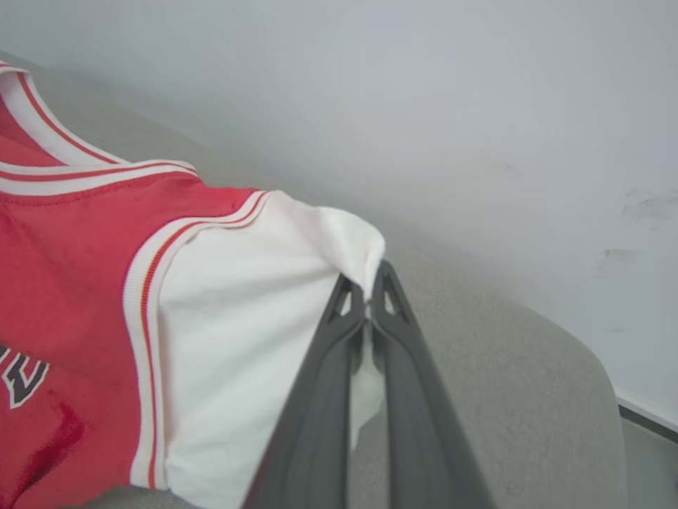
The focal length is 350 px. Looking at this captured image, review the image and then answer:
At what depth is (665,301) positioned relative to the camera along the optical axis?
20.08 inches

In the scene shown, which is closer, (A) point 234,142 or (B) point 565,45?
(B) point 565,45

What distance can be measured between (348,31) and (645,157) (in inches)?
16.18

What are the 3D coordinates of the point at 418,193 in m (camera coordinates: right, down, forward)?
(0.134, -0.104, 0.570)

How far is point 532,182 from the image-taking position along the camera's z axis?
0.475m

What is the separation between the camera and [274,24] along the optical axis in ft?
1.560

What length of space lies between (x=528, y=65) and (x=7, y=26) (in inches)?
38.99

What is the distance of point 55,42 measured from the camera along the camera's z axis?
67.6 centimetres

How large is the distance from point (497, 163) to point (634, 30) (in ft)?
0.673

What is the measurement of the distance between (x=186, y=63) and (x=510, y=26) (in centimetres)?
50.2

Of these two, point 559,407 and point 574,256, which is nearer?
point 559,407

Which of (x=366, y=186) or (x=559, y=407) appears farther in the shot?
(x=366, y=186)

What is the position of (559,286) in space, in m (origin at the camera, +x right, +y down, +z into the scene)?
(0.390, 0.057, 0.578)

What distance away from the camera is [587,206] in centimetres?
46.3

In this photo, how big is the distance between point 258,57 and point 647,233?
2.060 feet

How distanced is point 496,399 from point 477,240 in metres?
0.331

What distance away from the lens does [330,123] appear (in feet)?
1.803

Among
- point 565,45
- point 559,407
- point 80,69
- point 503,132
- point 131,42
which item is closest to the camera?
point 559,407

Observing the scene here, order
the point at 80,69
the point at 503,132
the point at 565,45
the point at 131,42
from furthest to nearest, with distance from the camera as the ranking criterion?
the point at 80,69 > the point at 131,42 > the point at 503,132 > the point at 565,45

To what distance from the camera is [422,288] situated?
14.52 inches

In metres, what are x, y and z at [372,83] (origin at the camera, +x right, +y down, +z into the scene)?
(0.047, -0.240, 0.476)

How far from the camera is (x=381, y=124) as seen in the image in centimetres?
51.4

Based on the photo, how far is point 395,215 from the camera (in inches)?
24.41
